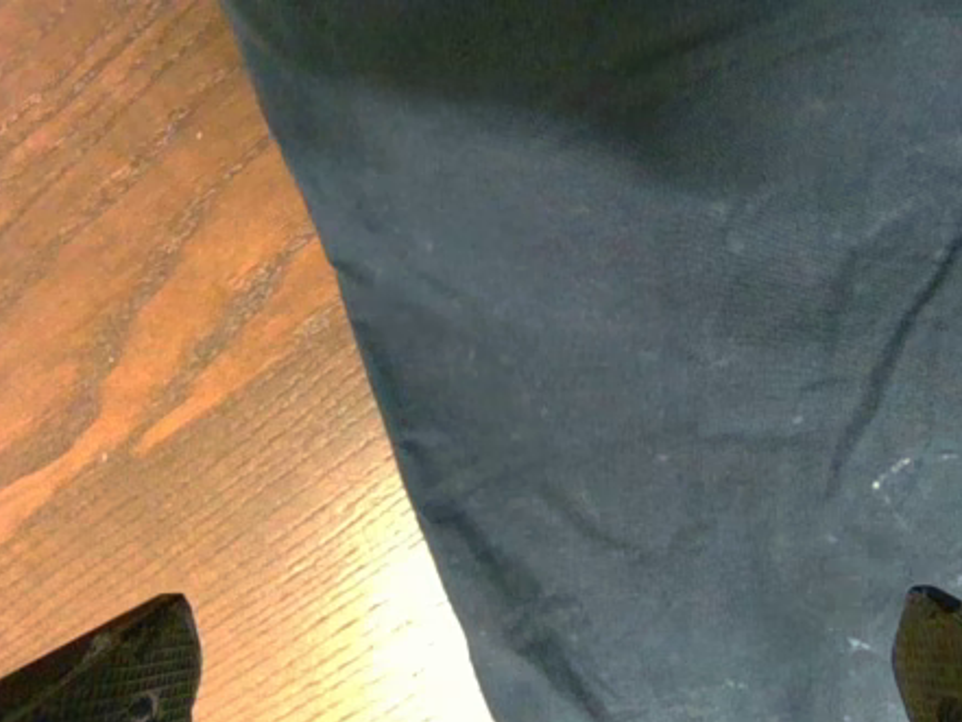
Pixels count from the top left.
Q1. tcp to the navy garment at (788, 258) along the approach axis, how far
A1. 9.6 cm

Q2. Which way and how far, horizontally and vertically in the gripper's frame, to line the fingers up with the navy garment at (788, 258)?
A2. Right 5.9 cm / up 2.9 cm

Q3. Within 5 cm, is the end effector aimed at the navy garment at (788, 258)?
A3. No

